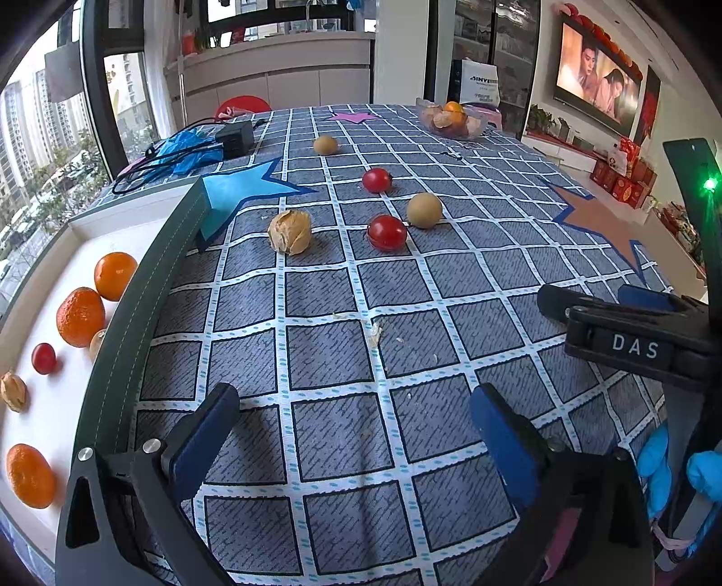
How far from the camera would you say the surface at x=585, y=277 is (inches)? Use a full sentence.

Measured from the camera, the surface at x=585, y=277 is 6.5 in away.

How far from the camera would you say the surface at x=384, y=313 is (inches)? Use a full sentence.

Measured from the camera, the surface at x=384, y=313 is 5.6 in away.

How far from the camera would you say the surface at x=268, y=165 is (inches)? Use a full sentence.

Measured from the camera, the surface at x=268, y=165 is 10.8 in away.

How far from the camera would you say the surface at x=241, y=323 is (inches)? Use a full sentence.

Measured from the camera, the surface at x=241, y=323 is 5.4 in away.

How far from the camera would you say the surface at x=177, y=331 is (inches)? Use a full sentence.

Measured from the camera, the surface at x=177, y=331 is 5.3 in away.

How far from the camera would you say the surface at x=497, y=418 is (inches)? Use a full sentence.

Measured from the camera, the surface at x=497, y=418 is 3.1 in away.

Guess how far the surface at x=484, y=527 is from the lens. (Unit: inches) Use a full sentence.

Seen from the camera, the surface at x=484, y=527 lies at a depth of 2.9 in.

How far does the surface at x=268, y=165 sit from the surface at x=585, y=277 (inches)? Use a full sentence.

The Euclidean distance from the surface at x=585, y=277 to the surface at x=268, y=165 measures 13.1 in.

